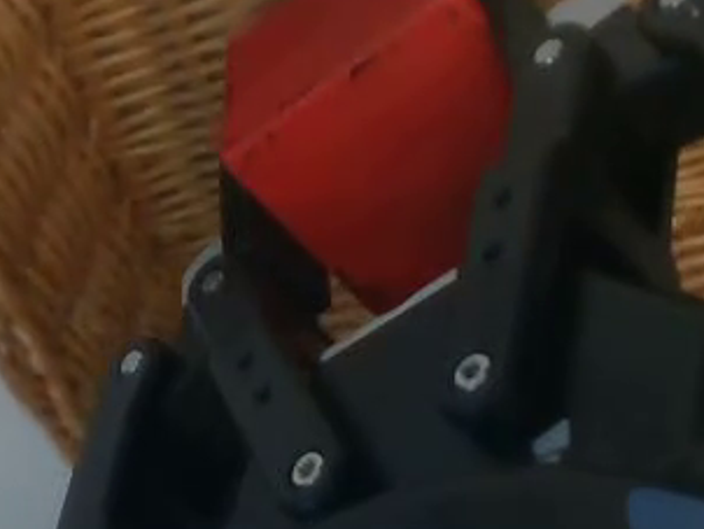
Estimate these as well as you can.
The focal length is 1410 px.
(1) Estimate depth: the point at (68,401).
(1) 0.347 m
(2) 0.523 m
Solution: (1)
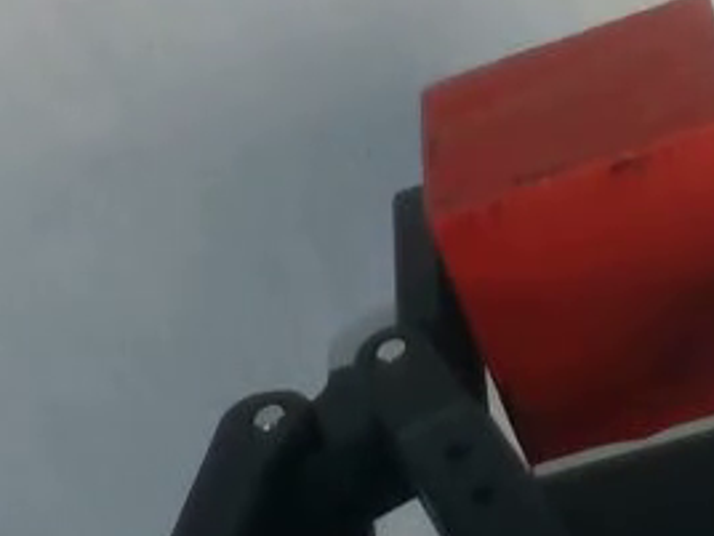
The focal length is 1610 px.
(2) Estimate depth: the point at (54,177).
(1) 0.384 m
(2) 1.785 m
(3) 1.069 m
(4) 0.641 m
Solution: (1)
